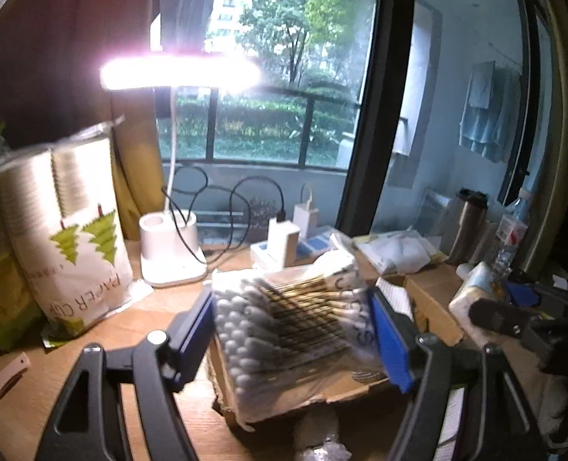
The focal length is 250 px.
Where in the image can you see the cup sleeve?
(74, 242)

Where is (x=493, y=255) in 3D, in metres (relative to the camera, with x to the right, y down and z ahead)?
(0.464, 0.058, 0.388)

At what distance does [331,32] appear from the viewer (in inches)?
15.72

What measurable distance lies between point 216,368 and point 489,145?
1.961 m

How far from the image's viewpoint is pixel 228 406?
13.7 centimetres

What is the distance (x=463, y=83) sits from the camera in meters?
1.319

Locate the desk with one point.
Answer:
(47, 383)

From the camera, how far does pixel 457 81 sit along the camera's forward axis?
1385mm

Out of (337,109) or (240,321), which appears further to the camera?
(337,109)

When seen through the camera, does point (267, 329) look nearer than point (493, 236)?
Yes

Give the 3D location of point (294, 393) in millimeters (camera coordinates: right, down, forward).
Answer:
(4, 67, 84)

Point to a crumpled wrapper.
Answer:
[324, 452]

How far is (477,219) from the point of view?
0.402m

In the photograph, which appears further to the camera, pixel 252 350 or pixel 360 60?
pixel 360 60

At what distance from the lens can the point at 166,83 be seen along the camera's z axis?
18.0 centimetres

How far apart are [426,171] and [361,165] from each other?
201.5 centimetres

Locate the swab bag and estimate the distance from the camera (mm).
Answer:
(288, 329), 92 mm

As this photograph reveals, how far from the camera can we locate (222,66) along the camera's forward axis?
18.3cm

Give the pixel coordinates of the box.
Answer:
(431, 301)

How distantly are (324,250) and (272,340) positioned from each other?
0.338m

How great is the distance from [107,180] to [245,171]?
0.341 metres

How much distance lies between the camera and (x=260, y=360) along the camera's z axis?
0.084m
